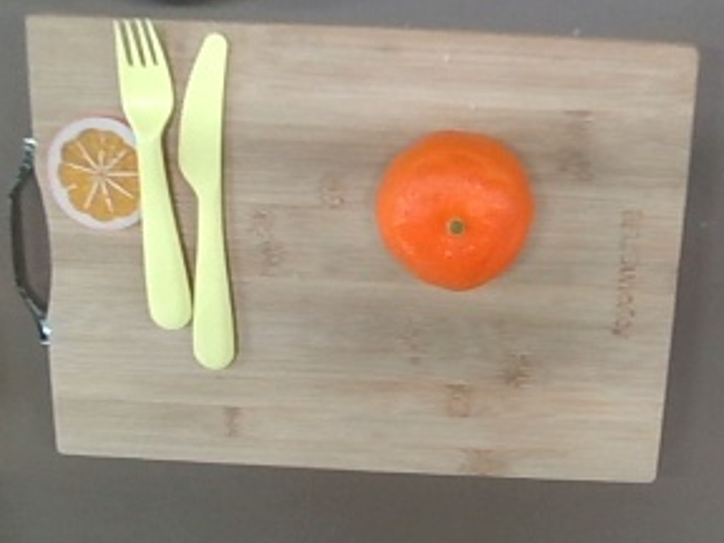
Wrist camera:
### Is the distance from the camera to pixel 431,18 greater than the distance to pixel 36,421?
a) Yes b) No
b

### What's the camera's distance to pixel 49,272?
a) 3.6 in b) 6.5 in c) 21.4 in d) 11.8 in
c

### What depth would a depth sensor at the camera report for pixel 224,275?
a) 42.2 in b) 20.5 in
b

### Please tell me the depth of pixel 89,275 as seen from the camera.
a) 21.0 in b) 36.7 in
a

### Range to pixel 340,187?
a) 10.9 in b) 19.8 in
b

### Find the distance between pixel 111,13 and the camera.
a) 12.6 in b) 48.2 in c) 30.8 in d) 19.7 in
d

### How much distance lies between pixel 49,272 and pixel 431,18, point to point?
a) 9.6 in b) 14.4 in
a

